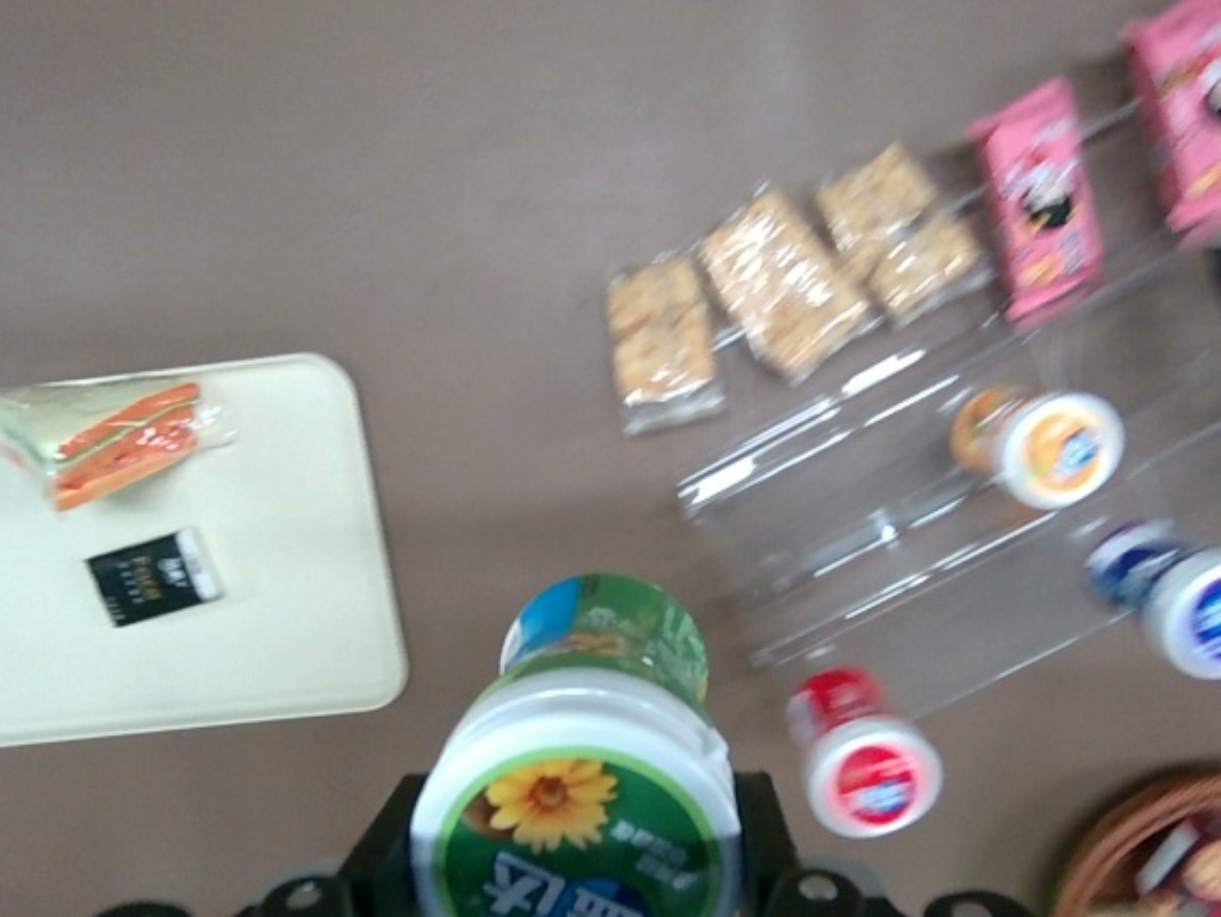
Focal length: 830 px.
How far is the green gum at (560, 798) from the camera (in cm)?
13.1
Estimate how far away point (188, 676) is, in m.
0.634
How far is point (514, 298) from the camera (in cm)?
57.1
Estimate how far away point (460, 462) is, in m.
0.596
